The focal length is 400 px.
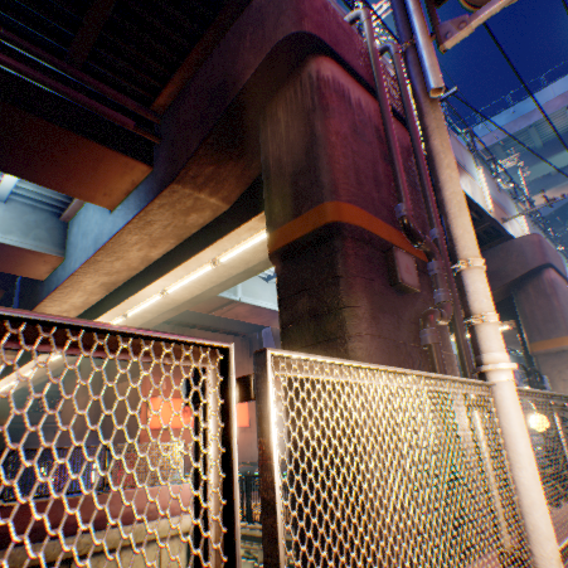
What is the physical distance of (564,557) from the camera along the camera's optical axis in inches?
108

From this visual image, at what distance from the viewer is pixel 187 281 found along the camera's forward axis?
419 inches

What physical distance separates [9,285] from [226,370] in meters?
20.6

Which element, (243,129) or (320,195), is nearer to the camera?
(320,195)

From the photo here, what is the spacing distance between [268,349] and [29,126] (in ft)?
27.4

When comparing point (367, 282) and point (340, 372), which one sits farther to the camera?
point (367, 282)

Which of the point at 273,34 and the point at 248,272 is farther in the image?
the point at 248,272

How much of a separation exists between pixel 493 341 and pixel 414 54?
2.74 meters

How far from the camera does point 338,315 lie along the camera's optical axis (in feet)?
17.0

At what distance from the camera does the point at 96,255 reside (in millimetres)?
10465

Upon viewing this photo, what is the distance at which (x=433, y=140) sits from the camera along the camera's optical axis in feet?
11.5

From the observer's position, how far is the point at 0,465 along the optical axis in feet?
2.44

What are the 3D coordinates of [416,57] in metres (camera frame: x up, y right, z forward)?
(2.09, 1.22, 3.85)

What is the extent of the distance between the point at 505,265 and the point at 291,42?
13.8m

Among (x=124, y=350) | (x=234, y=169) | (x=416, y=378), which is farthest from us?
(x=234, y=169)

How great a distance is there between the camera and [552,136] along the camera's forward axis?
113 ft

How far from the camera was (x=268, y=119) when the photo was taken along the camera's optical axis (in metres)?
7.05

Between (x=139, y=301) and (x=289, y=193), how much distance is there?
759 centimetres

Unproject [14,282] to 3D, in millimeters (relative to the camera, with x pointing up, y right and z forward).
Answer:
(21, -12187, 17967)

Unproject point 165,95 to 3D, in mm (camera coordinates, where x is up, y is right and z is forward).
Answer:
(3984, -2520, 8681)

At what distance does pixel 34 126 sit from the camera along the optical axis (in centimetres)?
749

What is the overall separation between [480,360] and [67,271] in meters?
11.9

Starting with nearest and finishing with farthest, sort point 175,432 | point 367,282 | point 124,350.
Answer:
point 124,350, point 367,282, point 175,432
